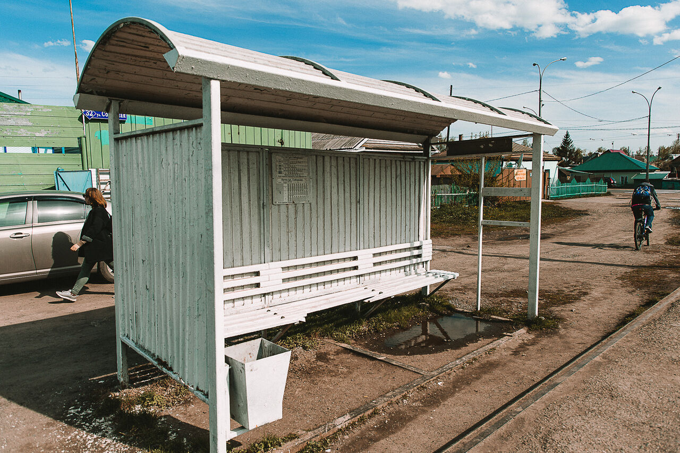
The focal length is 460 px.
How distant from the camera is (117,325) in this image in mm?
4227

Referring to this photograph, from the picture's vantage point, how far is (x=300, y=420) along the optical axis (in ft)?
12.0

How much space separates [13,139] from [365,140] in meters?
9.48

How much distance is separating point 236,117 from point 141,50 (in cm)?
184

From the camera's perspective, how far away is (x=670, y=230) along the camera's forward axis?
1633 cm

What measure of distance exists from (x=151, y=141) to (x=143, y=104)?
976 mm

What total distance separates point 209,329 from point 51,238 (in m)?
6.20

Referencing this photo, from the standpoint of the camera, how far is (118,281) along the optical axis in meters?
4.24

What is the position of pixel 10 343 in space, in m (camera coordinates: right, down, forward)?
(-3.92, 1.39, 5.44)

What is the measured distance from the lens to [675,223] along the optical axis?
18.4 m

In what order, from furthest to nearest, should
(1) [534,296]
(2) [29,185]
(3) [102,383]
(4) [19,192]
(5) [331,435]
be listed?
(2) [29,185] → (4) [19,192] → (1) [534,296] → (3) [102,383] → (5) [331,435]

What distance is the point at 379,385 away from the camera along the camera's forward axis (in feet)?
14.2

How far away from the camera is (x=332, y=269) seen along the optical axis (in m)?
5.77

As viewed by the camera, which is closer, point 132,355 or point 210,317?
point 210,317

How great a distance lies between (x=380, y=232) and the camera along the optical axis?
252 inches

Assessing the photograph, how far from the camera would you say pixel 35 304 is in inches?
283

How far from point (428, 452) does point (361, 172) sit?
3.66 meters

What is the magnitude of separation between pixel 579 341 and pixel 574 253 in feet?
24.2

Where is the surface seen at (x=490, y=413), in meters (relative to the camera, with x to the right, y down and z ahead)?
(1.25, 1.56, 3.80)

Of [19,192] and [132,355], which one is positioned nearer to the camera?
[132,355]

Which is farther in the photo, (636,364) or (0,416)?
(636,364)

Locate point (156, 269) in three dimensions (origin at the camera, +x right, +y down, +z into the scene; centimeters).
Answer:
(-144, 34, 359)

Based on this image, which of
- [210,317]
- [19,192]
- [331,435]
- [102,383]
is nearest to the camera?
[210,317]
